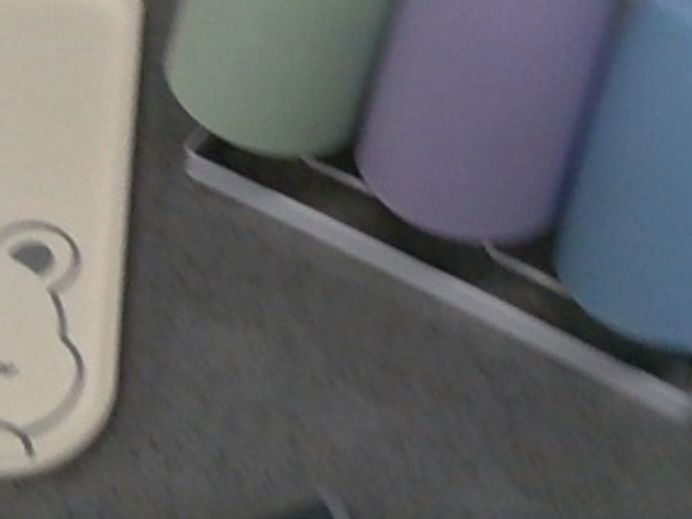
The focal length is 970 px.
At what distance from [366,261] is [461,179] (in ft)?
0.30

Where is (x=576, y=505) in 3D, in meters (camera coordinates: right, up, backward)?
(0.082, -0.088, -0.349)

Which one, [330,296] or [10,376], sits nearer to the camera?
[10,376]

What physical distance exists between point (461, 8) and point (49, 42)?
244 millimetres

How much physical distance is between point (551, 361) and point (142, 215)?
177 millimetres

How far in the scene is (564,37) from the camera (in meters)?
0.29

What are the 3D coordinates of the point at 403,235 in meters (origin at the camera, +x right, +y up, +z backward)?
(0.023, 0.010, -0.405)

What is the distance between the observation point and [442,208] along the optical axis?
33.1 cm

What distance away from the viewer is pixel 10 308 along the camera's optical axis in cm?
36.2

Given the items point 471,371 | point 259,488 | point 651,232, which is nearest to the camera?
point 651,232

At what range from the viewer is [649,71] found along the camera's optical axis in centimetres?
28.1

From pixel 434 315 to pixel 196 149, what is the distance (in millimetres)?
125

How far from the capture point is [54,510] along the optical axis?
0.32 m

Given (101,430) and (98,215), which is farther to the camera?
(98,215)

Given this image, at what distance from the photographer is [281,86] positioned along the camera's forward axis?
1.095ft

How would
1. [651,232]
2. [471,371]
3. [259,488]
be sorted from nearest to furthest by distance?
1. [651,232]
2. [259,488]
3. [471,371]

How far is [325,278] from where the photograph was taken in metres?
0.40

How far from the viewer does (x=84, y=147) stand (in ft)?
1.38

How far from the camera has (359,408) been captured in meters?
0.36

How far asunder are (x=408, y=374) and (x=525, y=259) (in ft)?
0.23

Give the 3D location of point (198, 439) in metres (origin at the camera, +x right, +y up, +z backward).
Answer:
(-0.053, -0.064, -0.343)

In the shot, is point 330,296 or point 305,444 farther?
point 330,296

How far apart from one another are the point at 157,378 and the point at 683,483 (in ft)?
0.65
